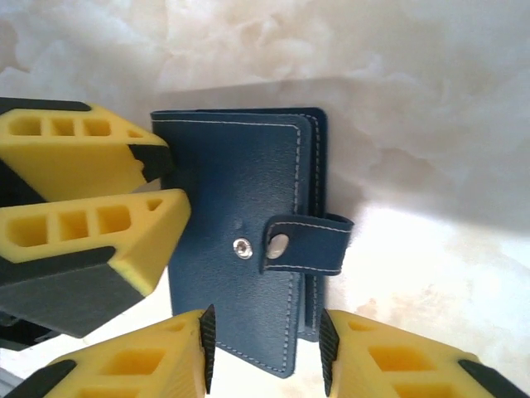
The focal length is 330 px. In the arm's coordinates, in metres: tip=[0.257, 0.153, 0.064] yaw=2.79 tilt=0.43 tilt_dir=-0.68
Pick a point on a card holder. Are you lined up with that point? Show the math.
Card holder: at (251, 165)
Spot straight below the gripper: (300, 273)
Offset right in the picture: about -0.022 m
Offset up in the picture: about 0.038 m
Picture right, in the arm's axes = (cos(yaw), sin(yaw)) = (cos(2.79), sin(2.79)) = (-0.939, 0.344)
Picture up, in the arm's axes = (-sin(yaw), cos(yaw)) = (-0.344, -0.939)
Move = offset right * picture right + offset up * picture up = -0.022 * (-0.939, 0.344) + 0.038 * (-0.344, -0.939) = (0.008, -0.043) m
Target = tip + move = (0.257, 0.153) + (0.008, -0.043) = (0.265, 0.110) m
Distance to move = sqrt(0.008^2 + (-0.043)^2) = 0.044 m
Lined up (within 0.02 m)? 0.044 >= 0.02, so no
